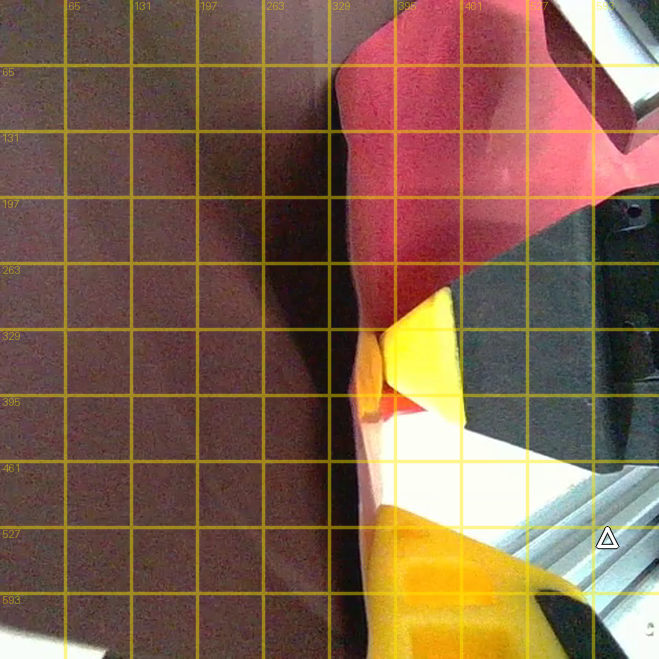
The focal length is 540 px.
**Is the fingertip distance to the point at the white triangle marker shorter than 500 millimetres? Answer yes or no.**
yes

